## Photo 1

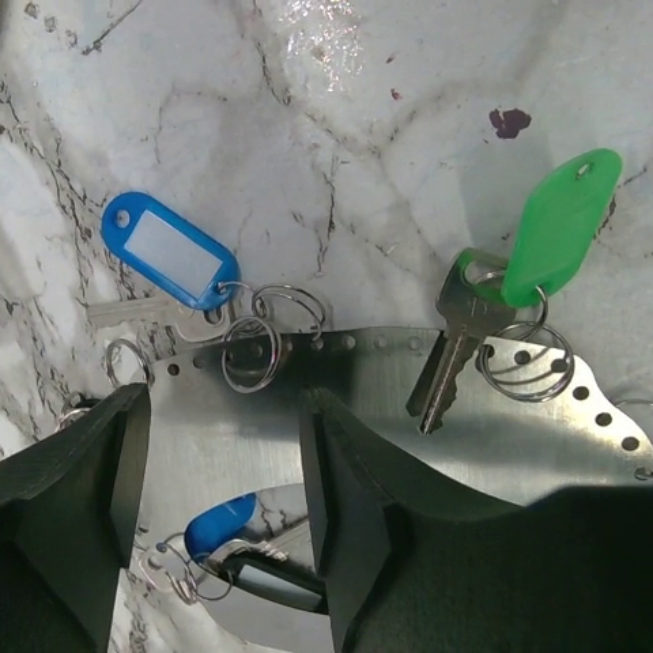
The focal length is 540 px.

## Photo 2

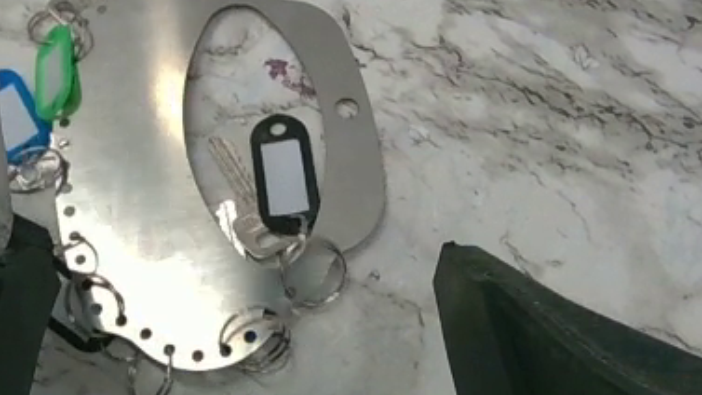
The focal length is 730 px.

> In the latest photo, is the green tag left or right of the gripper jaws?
left
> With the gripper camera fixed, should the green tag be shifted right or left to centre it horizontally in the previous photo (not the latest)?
left
